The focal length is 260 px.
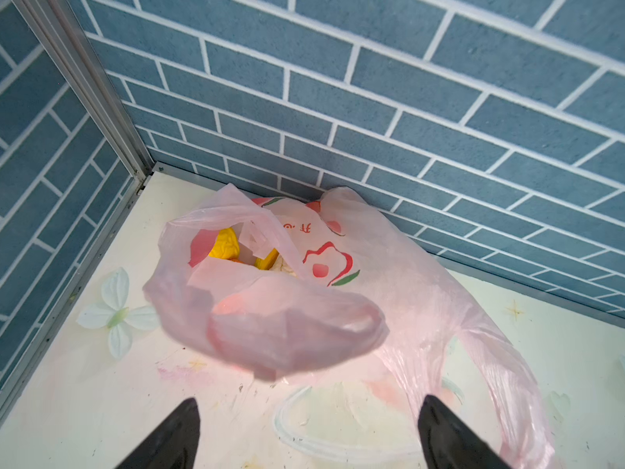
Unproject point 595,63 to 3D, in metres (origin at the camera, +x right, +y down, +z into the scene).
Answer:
(0.218, -0.122, 0.218)

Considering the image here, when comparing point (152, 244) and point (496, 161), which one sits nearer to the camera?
point (496, 161)

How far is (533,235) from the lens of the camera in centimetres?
38.8

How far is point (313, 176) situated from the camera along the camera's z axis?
0.411 metres

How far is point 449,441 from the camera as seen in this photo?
0.068m

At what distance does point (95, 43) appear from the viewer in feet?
1.057

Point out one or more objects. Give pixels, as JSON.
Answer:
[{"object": "plastic bag", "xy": [409, 284]}]

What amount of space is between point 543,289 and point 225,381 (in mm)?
585

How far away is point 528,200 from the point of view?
0.338 m

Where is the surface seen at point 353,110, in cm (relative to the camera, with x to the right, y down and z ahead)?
(4.5, -12.7, 30.5)

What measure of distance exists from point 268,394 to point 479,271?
41.3cm

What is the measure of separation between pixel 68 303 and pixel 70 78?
26.9 cm

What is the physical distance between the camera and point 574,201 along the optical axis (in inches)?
12.70

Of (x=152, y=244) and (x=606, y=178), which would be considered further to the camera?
(x=152, y=244)

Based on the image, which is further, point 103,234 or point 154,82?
point 103,234

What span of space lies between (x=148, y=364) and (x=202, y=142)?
30.8cm

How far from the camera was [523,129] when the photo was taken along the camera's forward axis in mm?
271

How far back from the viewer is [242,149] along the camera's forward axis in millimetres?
404
